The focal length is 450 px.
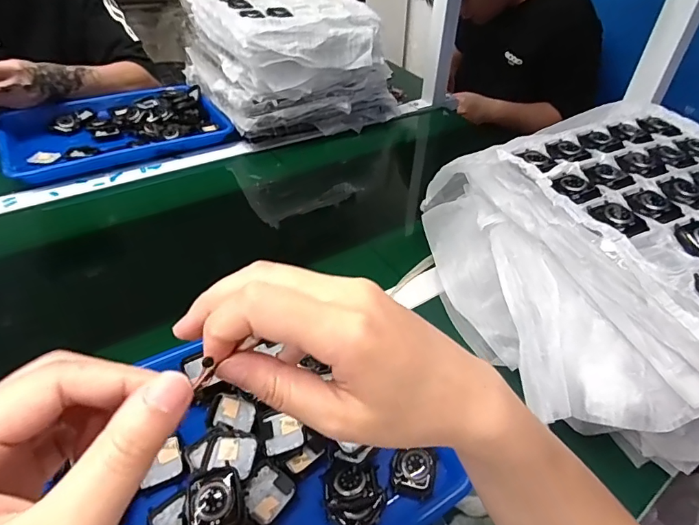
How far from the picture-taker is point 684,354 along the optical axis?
1.013 feet

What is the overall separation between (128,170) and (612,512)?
743 millimetres

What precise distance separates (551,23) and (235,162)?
29.78 inches

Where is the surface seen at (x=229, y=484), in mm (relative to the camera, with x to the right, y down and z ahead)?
(-86, 162, 349)

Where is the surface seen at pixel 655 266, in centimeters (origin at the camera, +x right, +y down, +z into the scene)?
(23.6, 0.3, 32.2)

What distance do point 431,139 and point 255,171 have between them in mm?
384

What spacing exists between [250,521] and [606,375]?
29.8 centimetres

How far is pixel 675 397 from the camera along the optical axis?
319mm

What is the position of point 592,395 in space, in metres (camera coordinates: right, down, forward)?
(0.200, 0.109, 0.352)

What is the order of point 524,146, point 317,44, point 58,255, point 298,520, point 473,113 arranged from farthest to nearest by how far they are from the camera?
point 58,255 → point 473,113 → point 317,44 → point 524,146 → point 298,520

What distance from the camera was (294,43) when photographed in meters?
0.719

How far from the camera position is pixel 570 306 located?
0.395 meters

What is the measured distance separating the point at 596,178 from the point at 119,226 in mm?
1149

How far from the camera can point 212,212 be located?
4.085 feet

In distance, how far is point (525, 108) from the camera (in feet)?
3.173

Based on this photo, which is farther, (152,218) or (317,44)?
(152,218)

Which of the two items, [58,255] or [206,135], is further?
[58,255]

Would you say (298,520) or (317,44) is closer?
(298,520)

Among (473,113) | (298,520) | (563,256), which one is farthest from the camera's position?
(473,113)

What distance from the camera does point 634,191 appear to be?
39.2 cm

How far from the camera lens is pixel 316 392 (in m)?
0.195

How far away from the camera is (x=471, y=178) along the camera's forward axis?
1.613 ft

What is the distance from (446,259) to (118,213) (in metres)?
0.998
